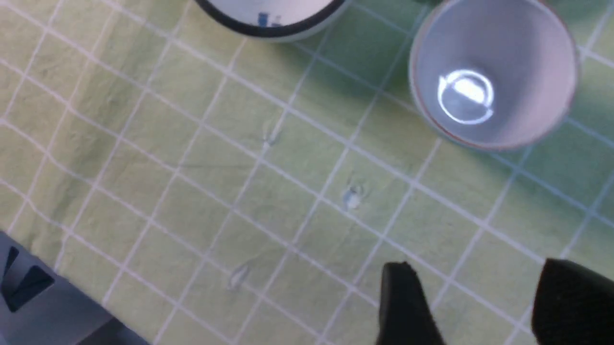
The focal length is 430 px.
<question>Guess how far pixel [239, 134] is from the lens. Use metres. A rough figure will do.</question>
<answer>0.30m</answer>
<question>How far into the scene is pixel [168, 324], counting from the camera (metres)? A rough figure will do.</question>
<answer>0.31m</answer>
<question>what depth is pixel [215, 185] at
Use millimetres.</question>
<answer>306mm</answer>
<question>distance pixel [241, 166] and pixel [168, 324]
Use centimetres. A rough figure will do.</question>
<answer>13cm</answer>
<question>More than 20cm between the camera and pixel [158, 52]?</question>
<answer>yes</answer>
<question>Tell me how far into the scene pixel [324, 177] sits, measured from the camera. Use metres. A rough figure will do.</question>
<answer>0.29m</answer>
